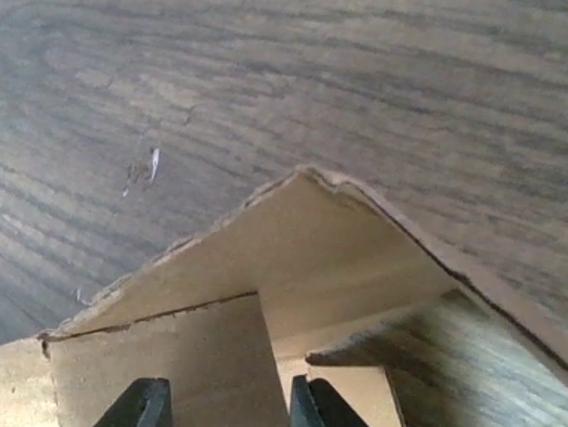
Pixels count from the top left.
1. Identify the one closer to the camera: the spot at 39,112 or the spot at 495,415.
The spot at 495,415 is nearer.
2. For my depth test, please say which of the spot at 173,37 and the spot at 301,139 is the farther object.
I'd go with the spot at 173,37.
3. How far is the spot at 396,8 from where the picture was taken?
It's roughly 16.5 cm from the lens.
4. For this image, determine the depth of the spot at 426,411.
It's about 15.5 cm away.
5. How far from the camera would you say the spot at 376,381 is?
16.0 cm from the camera.
